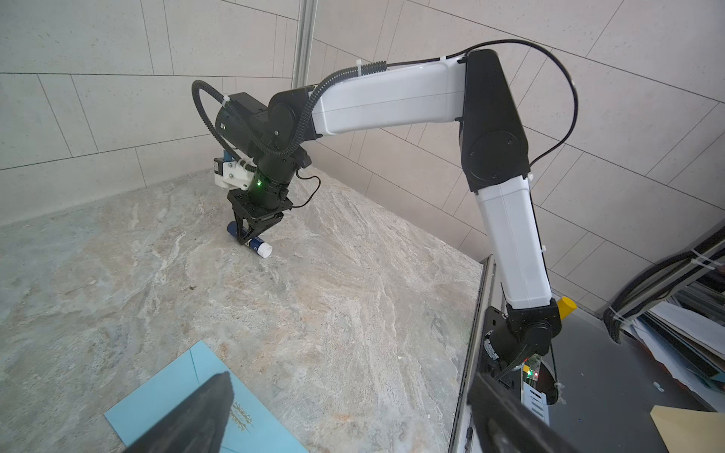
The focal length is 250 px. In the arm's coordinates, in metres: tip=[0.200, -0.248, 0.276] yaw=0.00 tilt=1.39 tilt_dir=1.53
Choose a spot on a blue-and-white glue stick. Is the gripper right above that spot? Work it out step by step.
Blue-and-white glue stick: pixel (263, 249)
Going straight down, the gripper lands: below the image
Gap right in the image ≈ -0.107 m
Gap up in the image ≈ 0.337 m
Image right, in the arm's axes = (cos(yaw), sin(yaw)) = (cos(0.00), sin(0.00)) = (1.000, 0.000)
Image up, in the arm's axes = (-sin(yaw), cos(yaw)) = (0.000, 1.000)
Move = gap right × image right + gap up × image up = -0.107 × (1.000, 0.000) + 0.337 × (0.000, 1.000) = (-0.107, 0.337) m
Goal = tip + move = (0.200, -0.248) + (-0.107, 0.337) = (0.093, 0.089) m
Length of the move = √((-0.107)² + 0.337²) = 0.354 m
Lined up (within 0.02 m)? 0.354 ≥ 0.02, so no
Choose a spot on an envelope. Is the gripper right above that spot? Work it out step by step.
Envelope: pixel (255, 433)
Going straight down, the gripper lands: below the image
Gap right in the image ≈ -0.045 m
Gap up in the image ≈ 0.066 m
Image right, in the arm's axes = (cos(yaw), sin(yaw)) = (cos(0.00), sin(0.00)) = (1.000, 0.000)
Image up, in the arm's axes = (-sin(yaw), cos(yaw)) = (0.000, 1.000)
Move = gap right × image right + gap up × image up = -0.045 × (1.000, 0.000) + 0.066 × (0.000, 1.000) = (-0.045, 0.066) m
Goal = tip + move = (0.200, -0.248) + (-0.045, 0.066) = (0.155, -0.182) m
Length of the move = √((-0.045)² + 0.066²) = 0.080 m
Lined up (within 0.02 m)? 0.080 ≥ 0.02, so no
